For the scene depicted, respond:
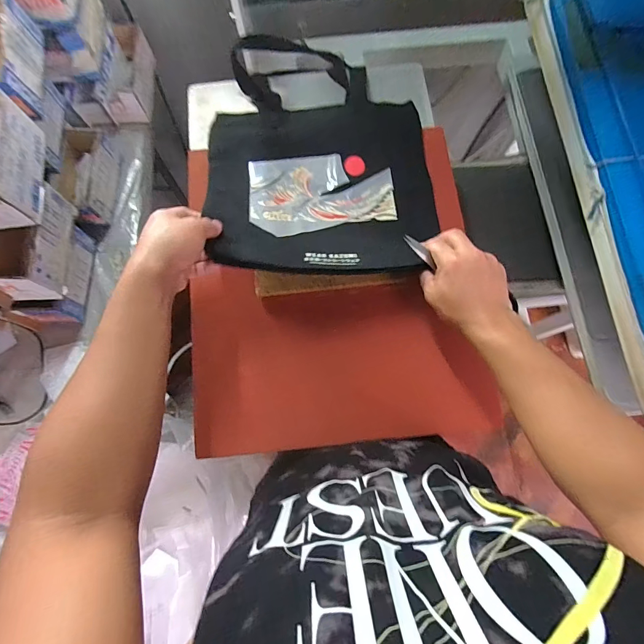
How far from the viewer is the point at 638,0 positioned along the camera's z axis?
0.459m

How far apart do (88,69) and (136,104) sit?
85 mm

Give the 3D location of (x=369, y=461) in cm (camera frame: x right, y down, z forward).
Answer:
(4.7, 13.8, 36.9)

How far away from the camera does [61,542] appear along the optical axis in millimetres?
238

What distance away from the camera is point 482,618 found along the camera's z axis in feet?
0.599

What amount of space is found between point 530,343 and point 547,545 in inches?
8.47

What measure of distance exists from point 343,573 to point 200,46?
0.985m

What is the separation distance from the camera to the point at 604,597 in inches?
7.13

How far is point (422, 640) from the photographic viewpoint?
0.177 m

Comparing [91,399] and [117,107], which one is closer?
[91,399]

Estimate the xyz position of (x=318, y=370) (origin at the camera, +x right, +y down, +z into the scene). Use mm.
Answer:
(-6, 70, 540)

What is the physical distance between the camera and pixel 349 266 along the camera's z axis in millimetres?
466

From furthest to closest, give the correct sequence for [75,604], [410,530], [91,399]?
1. [91,399]
2. [410,530]
3. [75,604]

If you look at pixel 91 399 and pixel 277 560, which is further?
pixel 91 399

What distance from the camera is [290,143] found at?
0.573 meters

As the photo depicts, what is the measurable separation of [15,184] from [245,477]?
0.595 metres

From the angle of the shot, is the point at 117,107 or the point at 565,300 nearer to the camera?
the point at 565,300

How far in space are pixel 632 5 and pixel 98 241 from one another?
860 mm

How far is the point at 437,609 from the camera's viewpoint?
0.637ft

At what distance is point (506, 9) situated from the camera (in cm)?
73.5

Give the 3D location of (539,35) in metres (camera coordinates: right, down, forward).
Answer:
(0.302, -0.398, 0.518)

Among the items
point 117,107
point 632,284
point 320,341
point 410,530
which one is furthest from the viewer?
point 117,107

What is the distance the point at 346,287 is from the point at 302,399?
0.563 feet
